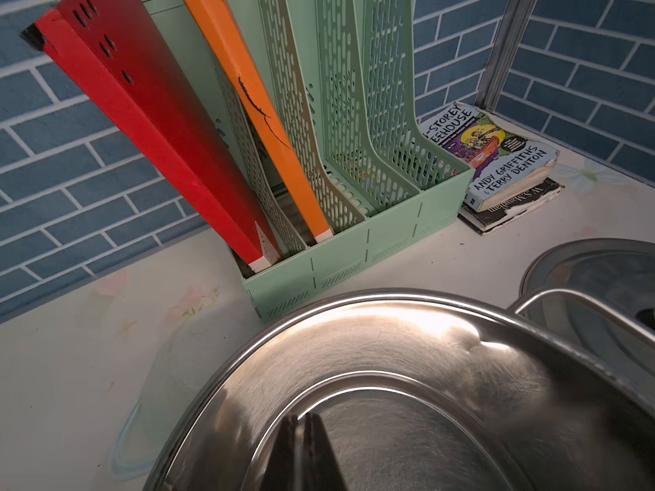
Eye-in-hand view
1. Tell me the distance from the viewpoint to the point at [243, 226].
approx. 0.273 metres
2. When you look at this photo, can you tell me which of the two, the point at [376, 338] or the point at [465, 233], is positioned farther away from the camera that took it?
the point at [465, 233]
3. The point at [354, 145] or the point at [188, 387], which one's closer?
the point at [188, 387]
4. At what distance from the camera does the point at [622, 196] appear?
approx. 0.458 metres
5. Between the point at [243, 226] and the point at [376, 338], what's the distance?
approx. 0.166 metres
